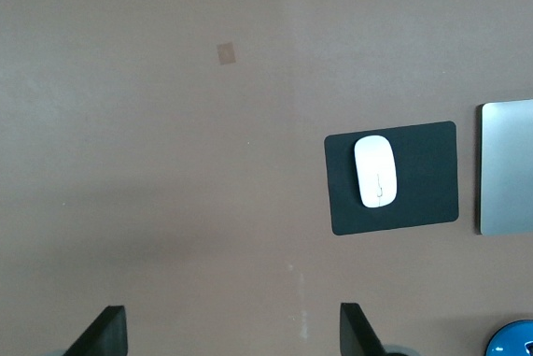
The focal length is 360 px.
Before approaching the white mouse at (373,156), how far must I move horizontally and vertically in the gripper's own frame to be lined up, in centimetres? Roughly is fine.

right: 19, up: 5

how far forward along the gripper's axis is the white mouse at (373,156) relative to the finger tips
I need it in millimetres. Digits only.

393

